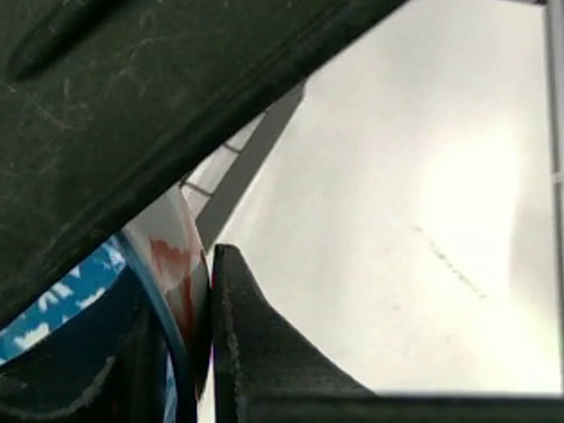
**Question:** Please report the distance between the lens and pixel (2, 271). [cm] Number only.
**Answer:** 8.8

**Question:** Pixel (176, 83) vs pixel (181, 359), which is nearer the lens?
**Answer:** pixel (176, 83)

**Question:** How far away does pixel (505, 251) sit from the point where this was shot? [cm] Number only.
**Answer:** 42.9

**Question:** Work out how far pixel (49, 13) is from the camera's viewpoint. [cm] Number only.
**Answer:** 8.0

